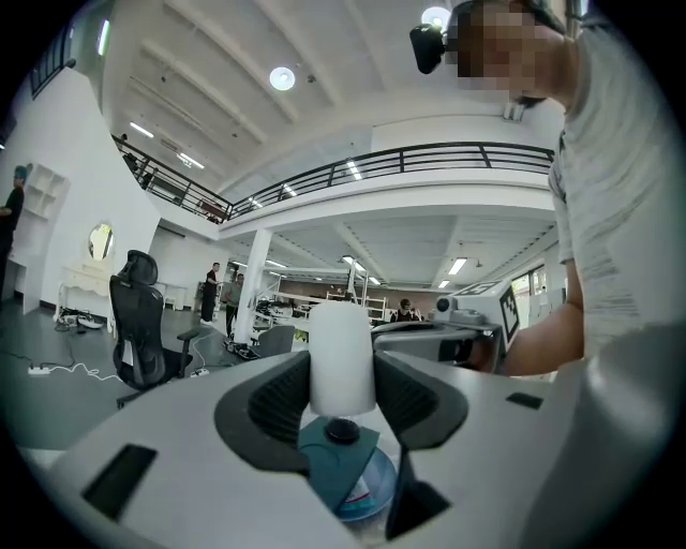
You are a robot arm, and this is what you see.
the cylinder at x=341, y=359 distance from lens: 0.10 metres
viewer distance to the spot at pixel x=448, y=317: 0.18 metres
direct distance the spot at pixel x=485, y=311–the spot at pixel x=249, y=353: 2.95 metres
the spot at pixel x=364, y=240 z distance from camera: 3.64 metres
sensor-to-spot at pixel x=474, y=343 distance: 0.13 metres
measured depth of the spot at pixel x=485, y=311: 0.14 metres
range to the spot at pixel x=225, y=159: 5.02 metres
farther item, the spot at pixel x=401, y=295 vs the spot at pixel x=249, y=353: the spot at pixel x=401, y=295
